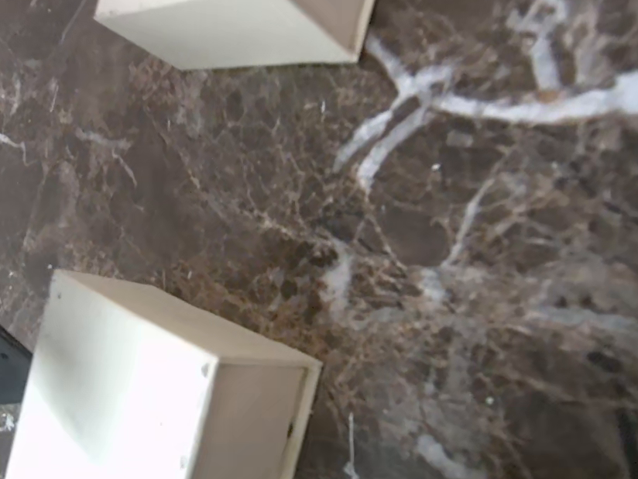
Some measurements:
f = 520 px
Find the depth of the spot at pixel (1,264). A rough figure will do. ~255 mm.
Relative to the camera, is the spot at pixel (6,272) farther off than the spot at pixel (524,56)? Yep.
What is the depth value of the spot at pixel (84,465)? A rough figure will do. ~122 mm.
